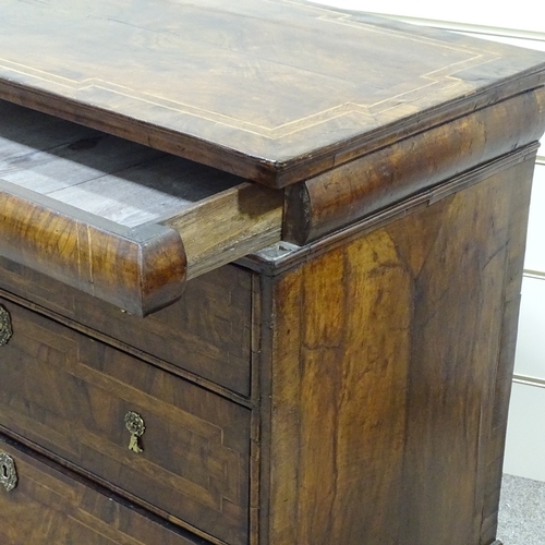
Prompt: Where along the depth axis is the brass drawer hardware near x=134, y=430, counting from the camera? Use a full sentence.
Response: The z-distance from the camera to the brass drawer hardware near x=134, y=430 is 2.34m.

Prompt: What distance separates point x=428, y=223 from the camera? Use a full sentence.
Response: Looking through the camera, point x=428, y=223 is about 2.30m away.

Prompt: What's the depth of point x=384, y=435 in this frame? Use a full sentence.
Response: Measured from the camera, point x=384, y=435 is 2.37m away.

